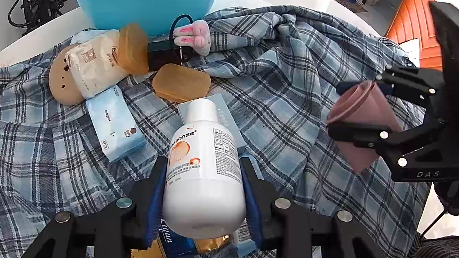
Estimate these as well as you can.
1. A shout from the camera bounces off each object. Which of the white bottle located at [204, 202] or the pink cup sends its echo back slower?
the pink cup
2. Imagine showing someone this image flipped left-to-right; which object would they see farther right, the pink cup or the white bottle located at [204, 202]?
the white bottle
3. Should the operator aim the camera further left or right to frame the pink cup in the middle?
right
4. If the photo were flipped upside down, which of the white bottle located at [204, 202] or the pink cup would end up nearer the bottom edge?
the pink cup
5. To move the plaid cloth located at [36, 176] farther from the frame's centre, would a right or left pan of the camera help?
right
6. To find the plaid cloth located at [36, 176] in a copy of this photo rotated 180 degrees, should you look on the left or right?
right
